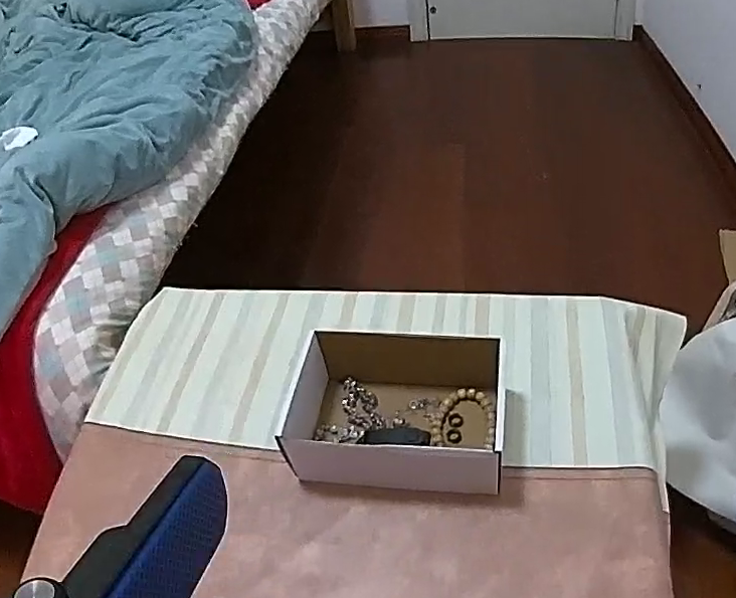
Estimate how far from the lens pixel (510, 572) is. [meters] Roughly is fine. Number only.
0.45
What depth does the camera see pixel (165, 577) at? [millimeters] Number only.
93
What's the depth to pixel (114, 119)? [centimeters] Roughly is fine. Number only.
88
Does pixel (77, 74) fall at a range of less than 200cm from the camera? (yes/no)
yes
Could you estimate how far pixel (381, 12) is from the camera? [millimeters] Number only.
2407
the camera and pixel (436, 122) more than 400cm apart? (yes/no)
no
